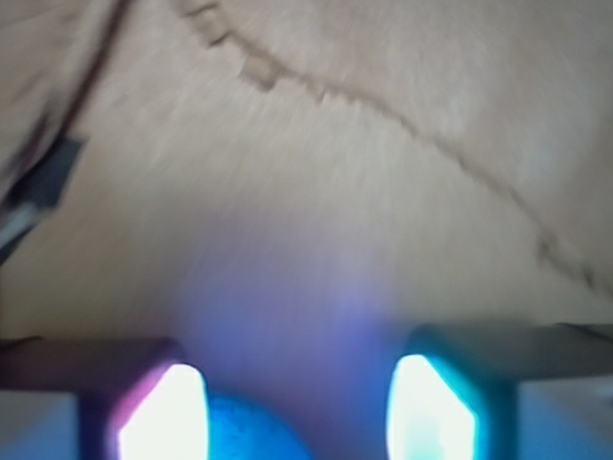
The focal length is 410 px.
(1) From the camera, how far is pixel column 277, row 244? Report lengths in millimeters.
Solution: 68 millimeters
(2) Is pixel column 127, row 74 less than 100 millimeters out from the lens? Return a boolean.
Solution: true
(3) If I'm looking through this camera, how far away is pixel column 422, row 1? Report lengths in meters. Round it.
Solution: 0.07 meters
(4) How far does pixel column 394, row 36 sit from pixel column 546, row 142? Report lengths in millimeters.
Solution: 32 millimeters
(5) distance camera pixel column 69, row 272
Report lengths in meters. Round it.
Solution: 0.06 meters
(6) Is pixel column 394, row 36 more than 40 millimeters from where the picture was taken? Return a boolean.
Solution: true
